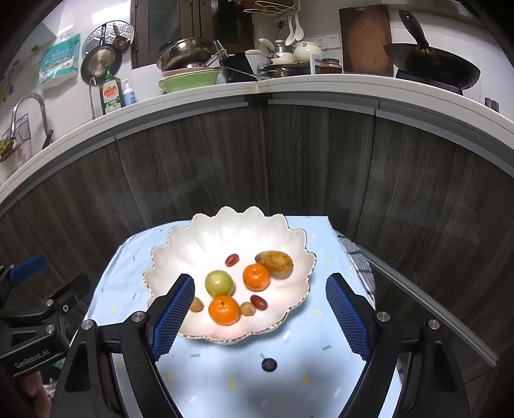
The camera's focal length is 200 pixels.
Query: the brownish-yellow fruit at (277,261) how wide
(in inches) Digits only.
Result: 1.5
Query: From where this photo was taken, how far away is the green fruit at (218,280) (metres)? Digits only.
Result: 0.299
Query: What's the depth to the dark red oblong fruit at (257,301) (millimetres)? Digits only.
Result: 291
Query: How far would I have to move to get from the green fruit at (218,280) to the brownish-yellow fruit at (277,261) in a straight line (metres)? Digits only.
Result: 0.099
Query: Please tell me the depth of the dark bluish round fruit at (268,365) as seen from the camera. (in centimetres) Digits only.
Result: 21.6
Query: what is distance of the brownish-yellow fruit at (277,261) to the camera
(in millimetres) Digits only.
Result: 315
